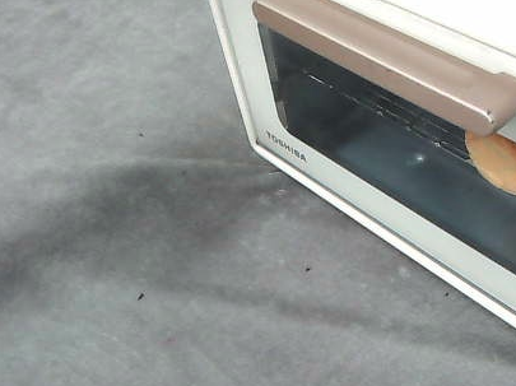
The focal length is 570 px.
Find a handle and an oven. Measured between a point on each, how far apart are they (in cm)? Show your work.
Handle: at (475, 98), depth ≈ 21.9 cm
Oven: at (357, 60), depth ≈ 25.7 cm
Gap in the image plane ≈ 5.1 cm
Depth gap = 25.7 − 21.9 = 3.8 cm
Distance = √(gap in the image plane² + depth gap²) = √(5.1² + 3.8²) = 6.4 cm
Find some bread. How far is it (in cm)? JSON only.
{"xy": [507, 164], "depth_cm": 28.8}
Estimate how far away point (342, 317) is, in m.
0.393
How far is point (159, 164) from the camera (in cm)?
49.7
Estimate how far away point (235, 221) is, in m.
0.452
